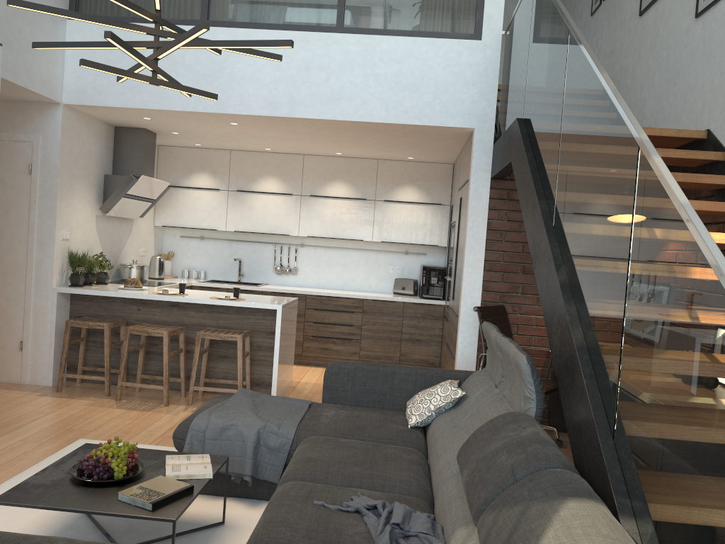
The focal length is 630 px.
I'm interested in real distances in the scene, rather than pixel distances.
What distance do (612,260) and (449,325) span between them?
3.99 m

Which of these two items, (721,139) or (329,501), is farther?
(721,139)

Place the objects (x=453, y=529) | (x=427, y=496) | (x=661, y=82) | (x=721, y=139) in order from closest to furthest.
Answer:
(x=453, y=529) → (x=427, y=496) → (x=721, y=139) → (x=661, y=82)

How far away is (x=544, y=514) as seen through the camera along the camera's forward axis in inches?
63.0

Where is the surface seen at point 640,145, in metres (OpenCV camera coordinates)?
(0.85, -0.39, 1.92)

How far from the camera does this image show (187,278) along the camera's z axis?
764 cm

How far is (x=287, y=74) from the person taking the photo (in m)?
5.15

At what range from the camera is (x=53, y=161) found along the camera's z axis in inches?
209

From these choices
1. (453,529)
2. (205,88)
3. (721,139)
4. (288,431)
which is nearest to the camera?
(453,529)

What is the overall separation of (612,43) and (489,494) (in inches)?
213

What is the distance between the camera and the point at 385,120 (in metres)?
5.12

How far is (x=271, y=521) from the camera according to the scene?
7.08ft

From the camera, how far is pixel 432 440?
3.24 meters

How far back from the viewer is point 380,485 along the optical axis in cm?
262

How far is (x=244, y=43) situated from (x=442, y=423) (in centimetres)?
209

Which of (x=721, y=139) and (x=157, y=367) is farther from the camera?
(x=157, y=367)

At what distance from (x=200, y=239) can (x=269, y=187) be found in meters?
1.15

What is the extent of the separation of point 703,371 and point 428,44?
419cm

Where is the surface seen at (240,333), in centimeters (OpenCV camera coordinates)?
(-102, 51, 523)

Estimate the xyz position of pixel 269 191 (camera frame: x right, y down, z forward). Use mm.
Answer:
(-1081, -933, 7291)

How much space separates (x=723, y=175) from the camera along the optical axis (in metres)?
3.71

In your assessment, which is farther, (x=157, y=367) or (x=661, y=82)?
(x=157, y=367)

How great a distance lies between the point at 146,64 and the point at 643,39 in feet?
14.2
